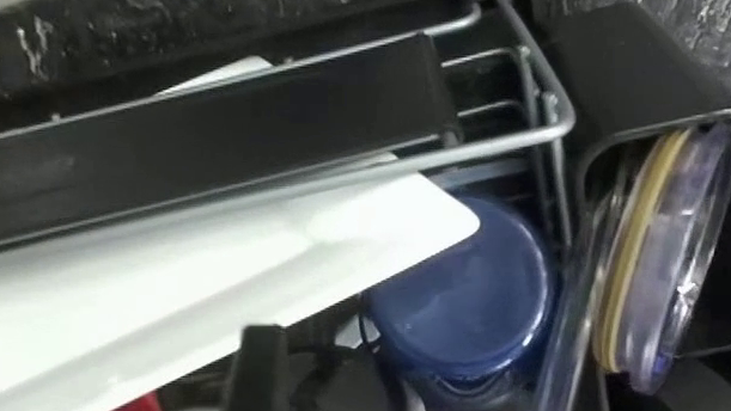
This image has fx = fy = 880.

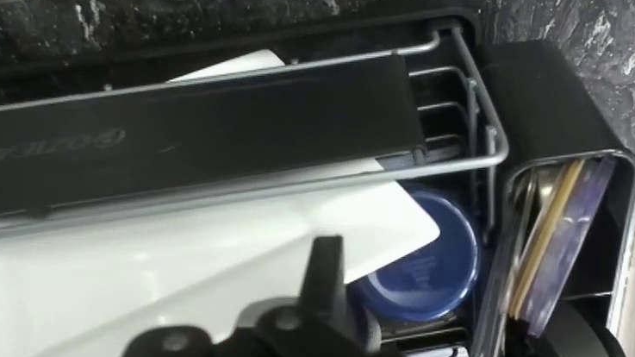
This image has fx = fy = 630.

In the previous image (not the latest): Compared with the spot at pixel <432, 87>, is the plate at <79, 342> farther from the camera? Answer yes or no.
no
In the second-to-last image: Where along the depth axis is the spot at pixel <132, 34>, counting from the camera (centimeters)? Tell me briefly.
About 41.6 cm.
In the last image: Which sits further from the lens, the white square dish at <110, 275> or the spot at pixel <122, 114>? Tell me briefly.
The spot at pixel <122, 114> sits farther back.
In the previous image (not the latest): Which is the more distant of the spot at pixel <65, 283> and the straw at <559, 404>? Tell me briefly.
The spot at pixel <65, 283> is further.
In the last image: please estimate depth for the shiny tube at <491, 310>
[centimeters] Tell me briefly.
I'd estimate 24.6 cm.
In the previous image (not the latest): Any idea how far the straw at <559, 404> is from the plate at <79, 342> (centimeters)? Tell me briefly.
About 13.8 cm apart.
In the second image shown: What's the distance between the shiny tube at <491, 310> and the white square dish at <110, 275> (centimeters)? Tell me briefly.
15.3 cm or so.
